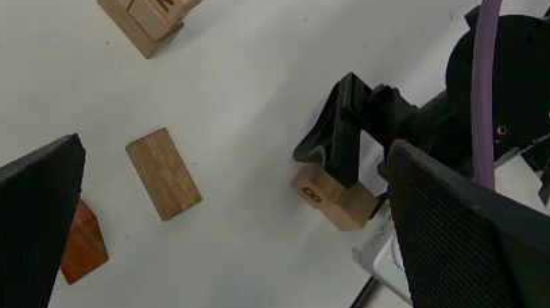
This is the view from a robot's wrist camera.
Because of the reddish block at (82, 244), which side of the frame is the safe lane, left or right?
[A] right [B] left

[A]

With y measured upward from the image's bottom edge, which of the reddish block at (82, 244) or the tan cuboid comes first when sorting by y ascending?
[A] the tan cuboid [B] the reddish block

[B]

In a coordinate system for this image where y increases upward, would the reddish block at (82, 244) get a lower y value than the tan cuboid?
[A] yes [B] no

[A]

